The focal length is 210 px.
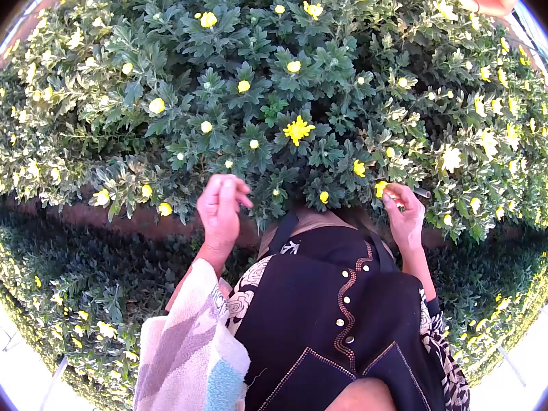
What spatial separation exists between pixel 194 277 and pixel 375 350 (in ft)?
0.883

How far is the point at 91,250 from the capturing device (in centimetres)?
76.5

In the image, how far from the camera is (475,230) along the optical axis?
42.7 cm

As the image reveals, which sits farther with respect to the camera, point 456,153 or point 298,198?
point 298,198

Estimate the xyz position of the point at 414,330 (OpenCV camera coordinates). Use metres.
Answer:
(0.176, 0.155, 0.186)

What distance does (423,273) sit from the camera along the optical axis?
1.085 ft

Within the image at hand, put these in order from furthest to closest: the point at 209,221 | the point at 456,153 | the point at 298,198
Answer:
the point at 298,198 → the point at 456,153 → the point at 209,221

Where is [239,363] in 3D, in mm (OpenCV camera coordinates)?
(-25, 116, 122)

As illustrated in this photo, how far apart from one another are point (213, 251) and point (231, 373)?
0.760 feet

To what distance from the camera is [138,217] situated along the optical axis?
1.288 meters

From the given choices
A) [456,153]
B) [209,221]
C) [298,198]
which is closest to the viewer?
[209,221]

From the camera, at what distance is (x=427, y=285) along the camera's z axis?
0.322 metres

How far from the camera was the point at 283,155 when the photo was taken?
496 mm

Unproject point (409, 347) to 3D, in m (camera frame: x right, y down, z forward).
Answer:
(0.155, 0.160, 0.163)

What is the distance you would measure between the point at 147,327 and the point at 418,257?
49.1 centimetres

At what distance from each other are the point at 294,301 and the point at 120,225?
5.025 feet

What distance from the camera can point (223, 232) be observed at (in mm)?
322

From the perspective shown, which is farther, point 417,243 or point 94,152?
point 94,152

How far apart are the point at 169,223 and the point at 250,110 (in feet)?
3.421

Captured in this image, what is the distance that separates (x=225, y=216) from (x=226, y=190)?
4.0 centimetres

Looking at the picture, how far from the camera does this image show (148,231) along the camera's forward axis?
1255mm

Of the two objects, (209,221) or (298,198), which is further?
(298,198)

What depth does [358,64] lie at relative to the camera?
0.547 meters
